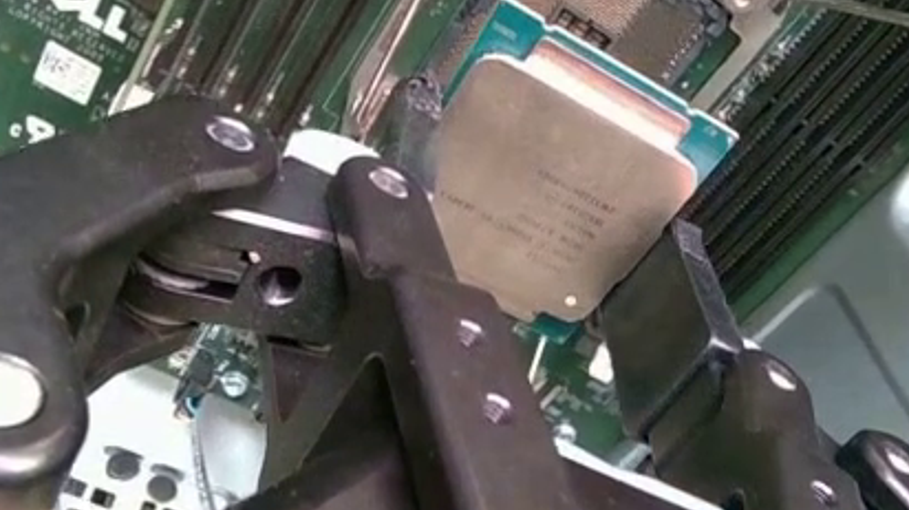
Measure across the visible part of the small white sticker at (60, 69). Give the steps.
Real size ≈ 1.3 cm
Edges: (40, 59), (93, 86)
Apparent size = sqrt((93 - 40)^2 + (86 - 59)^2) = 59 px
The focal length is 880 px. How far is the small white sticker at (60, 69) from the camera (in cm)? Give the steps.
Depth = focal length * real size / apparent size = 880 * 1.3 / 59 = 19.4 cm
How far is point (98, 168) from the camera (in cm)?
8.7
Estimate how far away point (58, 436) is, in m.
0.060
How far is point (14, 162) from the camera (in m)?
0.082
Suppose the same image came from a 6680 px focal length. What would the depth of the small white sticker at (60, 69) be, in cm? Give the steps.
Depth = focal length * real size / apparent size = 6680 * 1.3 / 59 = 147.2 cm
